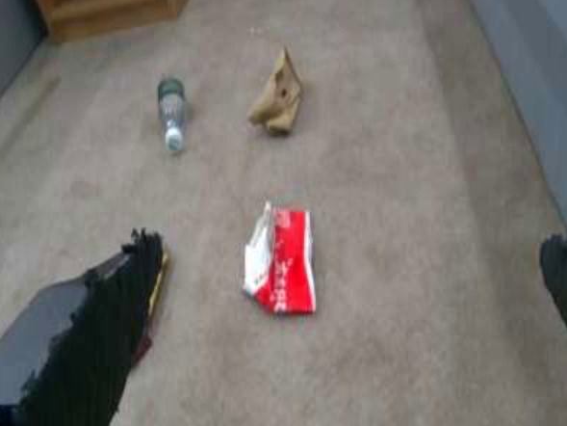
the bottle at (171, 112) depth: 37.5 in
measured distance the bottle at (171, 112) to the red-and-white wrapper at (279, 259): 17.0 in
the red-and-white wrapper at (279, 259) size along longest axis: 6.3 in
